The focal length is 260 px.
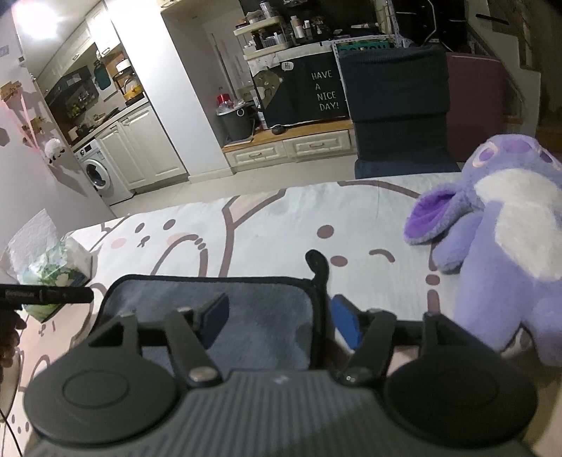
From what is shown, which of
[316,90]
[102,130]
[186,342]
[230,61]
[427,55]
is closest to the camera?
[186,342]

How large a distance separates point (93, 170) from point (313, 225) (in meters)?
3.017

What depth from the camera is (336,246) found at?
10.63 inches

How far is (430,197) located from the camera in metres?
0.244

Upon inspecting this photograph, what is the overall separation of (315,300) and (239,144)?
1925 millimetres

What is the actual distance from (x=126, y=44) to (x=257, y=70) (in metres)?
1.095

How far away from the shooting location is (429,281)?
20.7 centimetres

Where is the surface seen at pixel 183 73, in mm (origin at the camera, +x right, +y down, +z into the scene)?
(-701, -1191, 1520)

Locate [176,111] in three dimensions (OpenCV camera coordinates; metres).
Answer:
(-0.821, -1.002, 1.765)

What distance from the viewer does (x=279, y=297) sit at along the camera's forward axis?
237 millimetres

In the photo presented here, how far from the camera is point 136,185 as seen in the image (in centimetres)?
247.5

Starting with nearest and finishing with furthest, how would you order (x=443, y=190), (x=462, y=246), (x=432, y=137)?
1. (x=462, y=246)
2. (x=443, y=190)
3. (x=432, y=137)

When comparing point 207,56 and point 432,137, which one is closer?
point 432,137

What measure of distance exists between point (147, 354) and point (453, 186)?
1.191 feet

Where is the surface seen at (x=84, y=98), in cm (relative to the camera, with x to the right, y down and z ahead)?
(-236.4, -168.5, 213.8)

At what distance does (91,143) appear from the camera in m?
2.089

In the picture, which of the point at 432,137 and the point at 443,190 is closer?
the point at 443,190

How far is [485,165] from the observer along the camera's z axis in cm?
18.5

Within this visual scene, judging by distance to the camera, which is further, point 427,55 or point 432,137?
point 432,137

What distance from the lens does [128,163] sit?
2.259 metres

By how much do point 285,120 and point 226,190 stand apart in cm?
70.0

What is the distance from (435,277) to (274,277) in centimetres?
15.4

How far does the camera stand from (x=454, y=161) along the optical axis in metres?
0.776
